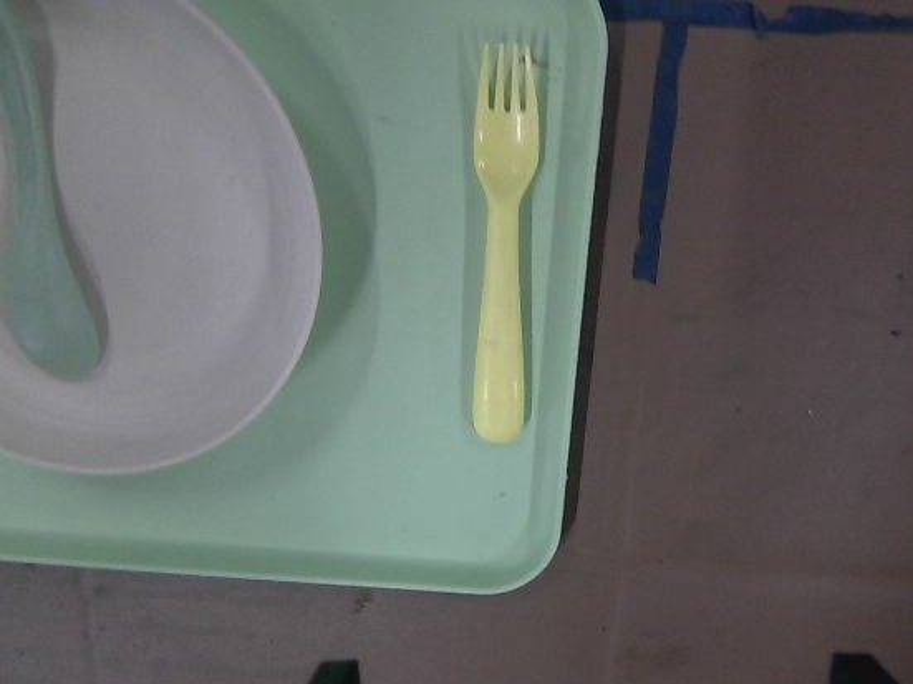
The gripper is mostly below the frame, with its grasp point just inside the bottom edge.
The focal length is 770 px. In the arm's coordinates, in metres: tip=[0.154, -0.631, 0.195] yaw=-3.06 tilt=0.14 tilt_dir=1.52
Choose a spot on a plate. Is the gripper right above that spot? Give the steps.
Plate: pixel (186, 186)
Going straight down, the gripper lands at: (570, 434)
Error right in the image ≈ -0.152 m
Error up in the image ≈ 0.107 m
Image right, in the arm's axes = (cos(yaw), sin(yaw)) = (cos(-3.06), sin(-3.06)) = (-0.997, -0.082)
Image up, in the arm's axes = (-sin(yaw), cos(yaw)) = (0.082, -0.997)
Move = error right * image right + error up * image up = -0.152 * (-0.997, -0.082) + 0.107 * (0.082, -0.997) = (0.160, -0.094) m
Goal = tip + move = (0.154, -0.631) + (0.160, -0.094) = (0.314, -0.725) m
Distance to move = sqrt(0.160^2 + (-0.094)^2) = 0.186 m
Lined up (within 0.02 m)? 0.186 >= 0.02, so no
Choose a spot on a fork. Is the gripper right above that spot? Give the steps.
Fork: pixel (506, 115)
Going straight down, the gripper lands at: (570, 434)
Error right in the image ≈ -0.024 m
Error up in the image ≈ 0.131 m
Image right, in the arm's axes = (cos(yaw), sin(yaw)) = (cos(-3.06), sin(-3.06)) = (-0.997, -0.082)
Image up, in the arm's axes = (-sin(yaw), cos(yaw)) = (0.082, -0.997)
Move = error right * image right + error up * image up = -0.024 * (-0.997, -0.082) + 0.131 * (0.082, -0.997) = (0.035, -0.129) m
Goal = tip + move = (0.154, -0.631) + (0.035, -0.129) = (0.189, -0.760) m
Distance to move = sqrt(0.035^2 + (-0.129)^2) = 0.134 m
Lined up (within 0.02 m)? 0.134 >= 0.02, so no
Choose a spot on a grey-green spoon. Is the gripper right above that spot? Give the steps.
Grey-green spoon: pixel (45, 297)
Going straight down, the gripper lands at: (570, 434)
Error right in the image ≈ -0.210 m
Error up in the image ≈ 0.064 m
Image right, in the arm's axes = (cos(yaw), sin(yaw)) = (cos(-3.06), sin(-3.06)) = (-0.997, -0.082)
Image up, in the arm's axes = (-sin(yaw), cos(yaw)) = (0.082, -0.997)
Move = error right * image right + error up * image up = -0.210 * (-0.997, -0.082) + 0.064 * (0.082, -0.997) = (0.215, -0.047) m
Goal = tip + move = (0.154, -0.631) + (0.215, -0.047) = (0.369, -0.678) m
Distance to move = sqrt(0.215^2 + (-0.047)^2) = 0.220 m
Lined up (within 0.02 m)? 0.220 >= 0.02, so no
